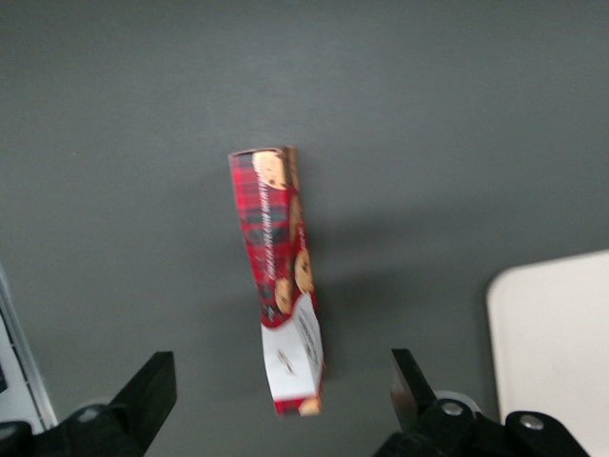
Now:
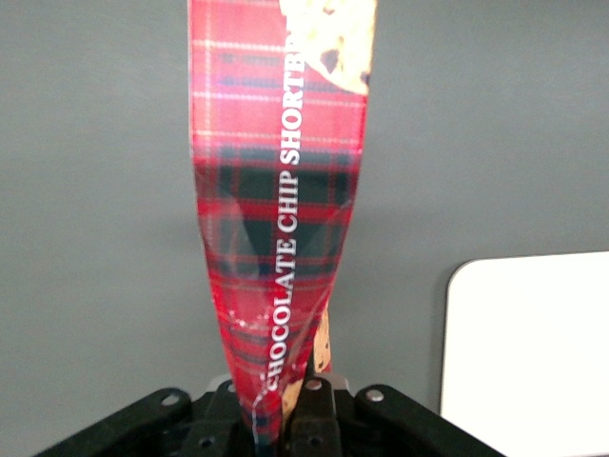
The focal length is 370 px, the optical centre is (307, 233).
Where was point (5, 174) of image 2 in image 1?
[89, 239]
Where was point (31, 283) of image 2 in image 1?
[117, 320]
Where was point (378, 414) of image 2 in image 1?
on the gripper
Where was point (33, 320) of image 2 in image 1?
[122, 350]
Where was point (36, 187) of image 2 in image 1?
[111, 245]
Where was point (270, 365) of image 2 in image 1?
moved
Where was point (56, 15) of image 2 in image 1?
[110, 116]
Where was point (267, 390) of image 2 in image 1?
moved
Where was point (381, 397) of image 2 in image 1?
on the gripper
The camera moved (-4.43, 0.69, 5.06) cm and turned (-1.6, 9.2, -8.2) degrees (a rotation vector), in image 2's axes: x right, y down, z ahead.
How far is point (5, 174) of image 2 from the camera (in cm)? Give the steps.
In image 1: (89, 239)
Lens distortion: small
Corrected for the turn = (89, 239) rotated by (1.6, -9.2, 8.2) degrees = (2, 189)
Parallax in y = 189 - 174 = 15 px
Pixels from centre = 189 - 233 = -44 px
Depth = (focal length × move down - pixels from centre × move ahead) / parallax = (370 × 0.69 - (-44) × 5.06) / 15 = (255.3 - (-222.64)) / 15 = 477.94 / 15 = 31.9 cm
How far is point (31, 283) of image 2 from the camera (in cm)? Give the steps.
In image 1: (117, 320)
Lens distortion: small
Corrected for the turn = (117, 320) rotated by (1.6, -9.2, 8.2) degrees = (25, 283)
Parallax in x = 25 - 31 = -6 px, too small to triangulate
Depth ≈ 33.5 cm
